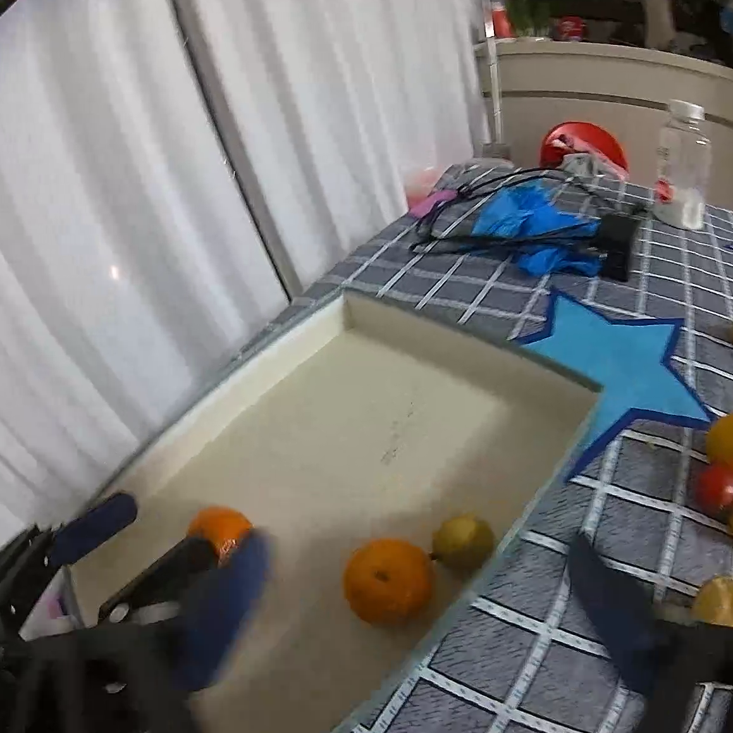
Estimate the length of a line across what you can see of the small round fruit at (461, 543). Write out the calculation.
True span ≈ 2.5 cm
Endpoints: (447, 567), (478, 517)
Span in the image = √((478 − 447)² + (567 − 517)²) = 59 px
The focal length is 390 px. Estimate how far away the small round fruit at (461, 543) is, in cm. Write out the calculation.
Depth = focal length × true span ÷ span in the image = 390 × 2.5 ÷ 59 = 16.5 cm
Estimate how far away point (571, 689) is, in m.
0.124
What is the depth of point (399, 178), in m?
0.865
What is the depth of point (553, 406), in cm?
20.3
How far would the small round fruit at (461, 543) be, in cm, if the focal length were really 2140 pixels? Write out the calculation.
Depth = focal length × true span ÷ span in the image = 2140 × 2.5 ÷ 59 = 90.7 cm
